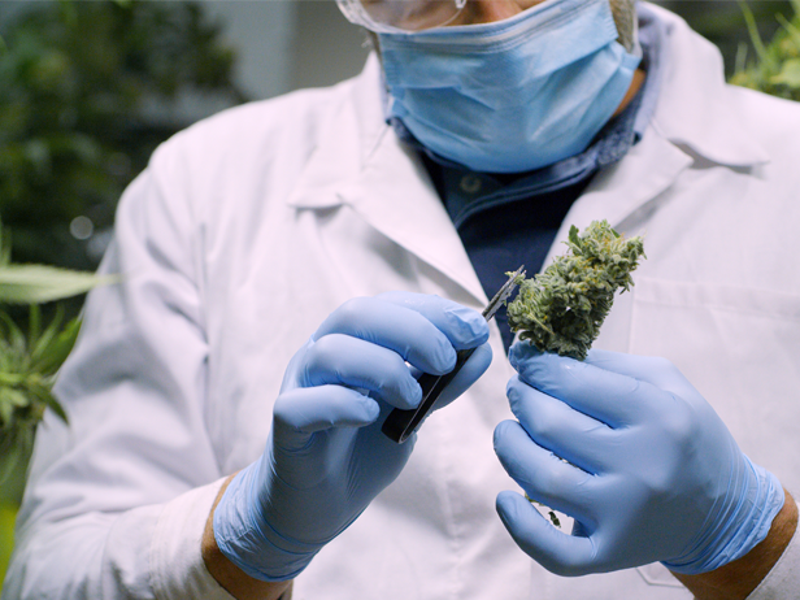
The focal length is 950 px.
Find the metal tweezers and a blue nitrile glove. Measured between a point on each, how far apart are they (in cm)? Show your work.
Metal tweezers: at (438, 383), depth: about 46.3 cm
Blue nitrile glove: at (340, 427), depth: about 46.2 cm
Gap in the image plane: about 5.2 cm
Depth gap = 46.3 - 46.2 = 0.1 cm
Total distance = sqrt(gap in the image plane^2 + depth gap^2) = sqrt(5.2^2 + 0.1^2) = 5.2 cm
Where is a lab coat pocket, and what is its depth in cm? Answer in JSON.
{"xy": [760, 368], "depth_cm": 56.7}
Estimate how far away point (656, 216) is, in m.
0.59
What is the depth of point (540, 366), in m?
0.45
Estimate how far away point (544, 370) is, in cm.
45.3
